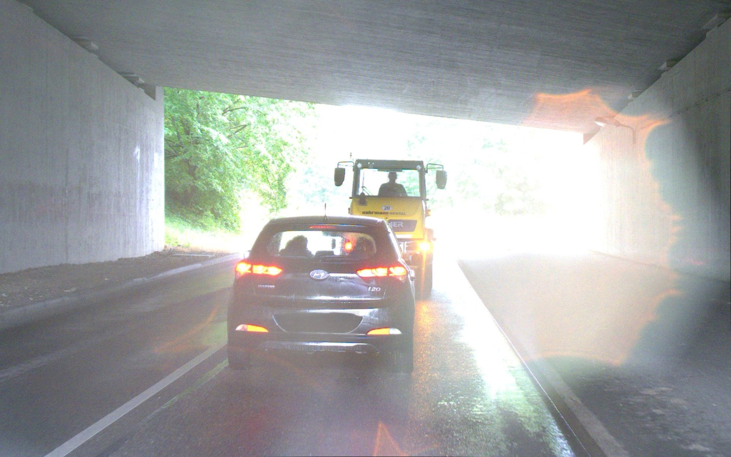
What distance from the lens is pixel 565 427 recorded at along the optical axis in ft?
30.4

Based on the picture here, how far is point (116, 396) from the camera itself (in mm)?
10690

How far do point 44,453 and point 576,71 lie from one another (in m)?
28.2

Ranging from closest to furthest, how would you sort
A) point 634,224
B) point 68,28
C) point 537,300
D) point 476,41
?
point 537,300 → point 68,28 → point 476,41 → point 634,224

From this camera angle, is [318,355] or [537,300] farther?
[537,300]

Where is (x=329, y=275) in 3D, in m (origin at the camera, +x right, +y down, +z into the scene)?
(-0.29, 0.45, 11.28)

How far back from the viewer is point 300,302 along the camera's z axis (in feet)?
37.0

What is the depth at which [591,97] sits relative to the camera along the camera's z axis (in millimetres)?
39320

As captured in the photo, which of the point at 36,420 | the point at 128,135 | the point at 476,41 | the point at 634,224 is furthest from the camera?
the point at 634,224

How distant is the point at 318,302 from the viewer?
1125 cm

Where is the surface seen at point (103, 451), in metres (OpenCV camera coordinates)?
(-1.63, 1.42, 8.21)

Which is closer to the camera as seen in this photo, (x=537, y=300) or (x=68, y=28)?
(x=537, y=300)

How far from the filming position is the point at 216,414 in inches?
382

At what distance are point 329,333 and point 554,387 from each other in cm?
197

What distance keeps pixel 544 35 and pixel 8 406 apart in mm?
22040

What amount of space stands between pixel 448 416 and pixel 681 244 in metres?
22.6

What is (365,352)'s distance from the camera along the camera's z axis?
36.9 feet

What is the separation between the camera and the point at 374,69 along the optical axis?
35.4 m

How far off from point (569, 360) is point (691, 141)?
61.2 ft

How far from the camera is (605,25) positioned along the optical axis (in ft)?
93.5

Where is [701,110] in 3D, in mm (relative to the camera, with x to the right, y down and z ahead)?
(7566, -2520, 29127)

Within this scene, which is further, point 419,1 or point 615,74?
point 615,74

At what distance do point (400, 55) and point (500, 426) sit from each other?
2446cm
